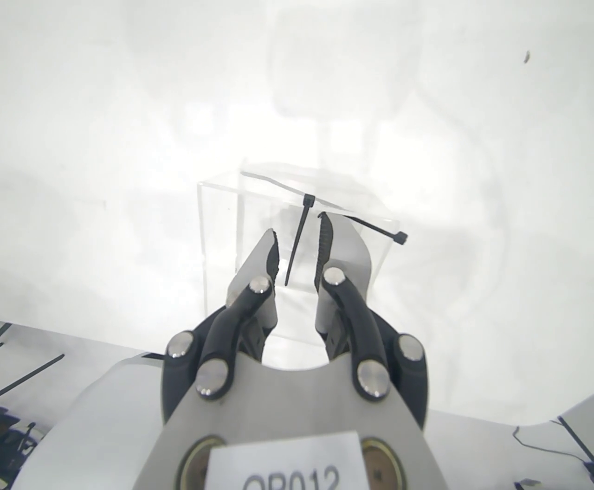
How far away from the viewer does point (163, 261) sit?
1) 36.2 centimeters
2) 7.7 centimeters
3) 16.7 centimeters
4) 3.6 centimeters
3
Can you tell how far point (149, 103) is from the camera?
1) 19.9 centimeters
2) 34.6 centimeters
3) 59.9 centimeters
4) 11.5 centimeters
4
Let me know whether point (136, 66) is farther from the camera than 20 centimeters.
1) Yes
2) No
2
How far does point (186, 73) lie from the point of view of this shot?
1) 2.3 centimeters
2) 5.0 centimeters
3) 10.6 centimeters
3
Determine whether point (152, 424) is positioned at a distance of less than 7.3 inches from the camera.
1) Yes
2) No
2
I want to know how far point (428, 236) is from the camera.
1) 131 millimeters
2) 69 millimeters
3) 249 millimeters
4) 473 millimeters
1
